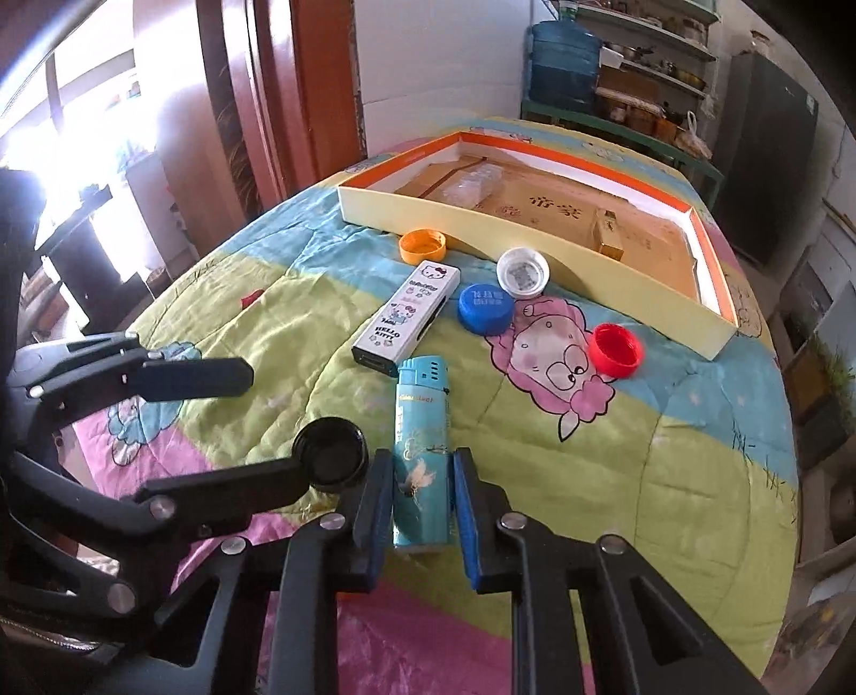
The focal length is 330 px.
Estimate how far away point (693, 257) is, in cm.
21.9
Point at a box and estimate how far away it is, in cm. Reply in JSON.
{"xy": [702, 324], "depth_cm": 14.5}
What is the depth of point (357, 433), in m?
0.125
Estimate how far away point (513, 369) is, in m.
0.156
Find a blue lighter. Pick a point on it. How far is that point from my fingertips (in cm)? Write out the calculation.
Where the fingertips would meet: pixel (427, 464), depth ≈ 12.9 cm
Blue lighter: pixel (420, 454), depth ≈ 11.6 cm
Ahead = object depth − fingertip depth = 11.6 − 12.9 = -1.3 cm
Right of the fingertips ≈ -0.3 cm
Down from the fingertips ≈ -0.7 cm
Straight-line distance = √(ahead² + right² + down²) = √((-1.3)² + (-0.3)² + (-0.7)²) = 1.5 cm
